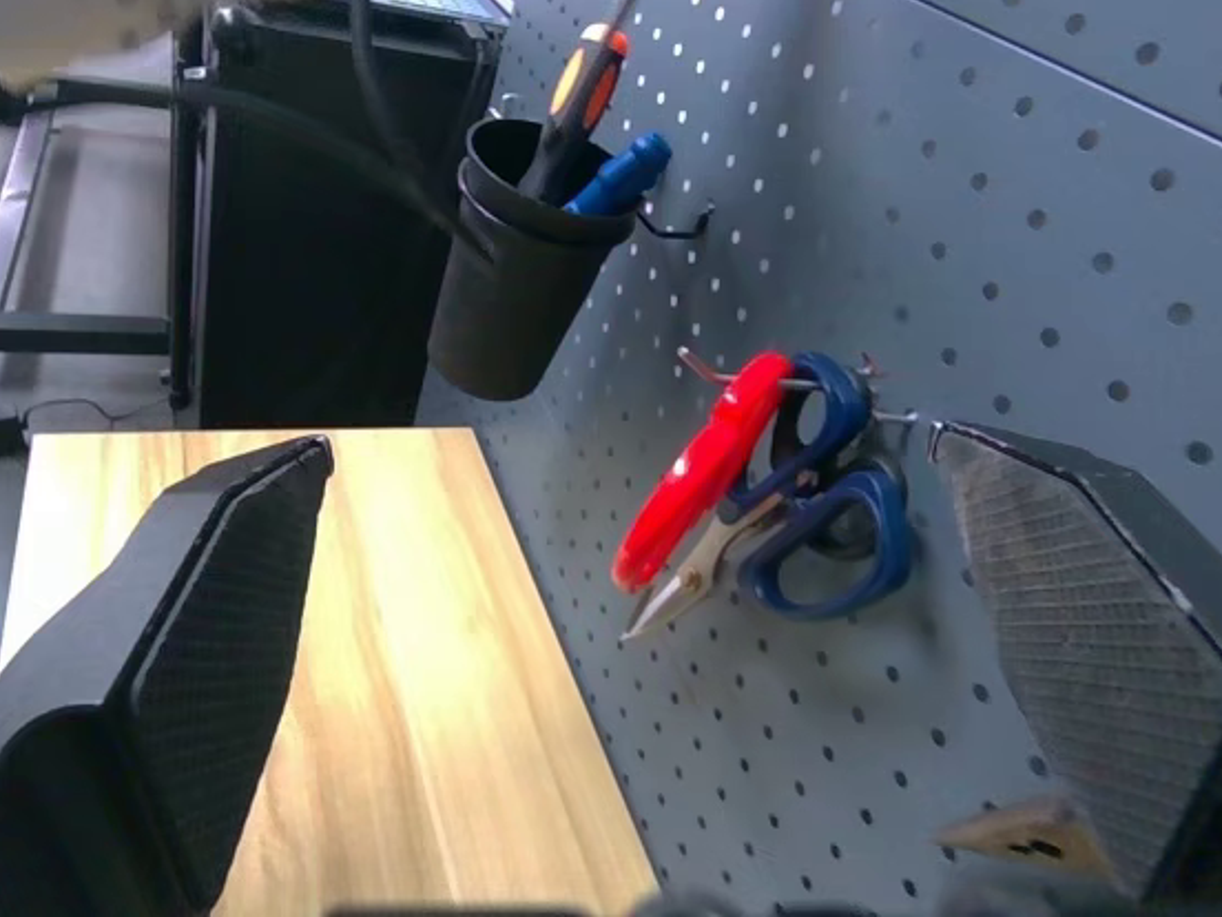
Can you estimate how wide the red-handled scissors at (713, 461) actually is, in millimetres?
Approximately 18 mm.
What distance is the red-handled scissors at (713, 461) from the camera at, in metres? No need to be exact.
Roughly 0.29 m.
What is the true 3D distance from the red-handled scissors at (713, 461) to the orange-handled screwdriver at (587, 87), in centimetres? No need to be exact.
Roughly 16 cm.
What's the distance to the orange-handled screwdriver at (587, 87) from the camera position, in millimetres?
The camera is 350 mm from the orange-handled screwdriver at (587, 87).
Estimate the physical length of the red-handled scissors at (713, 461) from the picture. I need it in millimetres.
I'd put the red-handled scissors at (713, 461) at 97 mm.
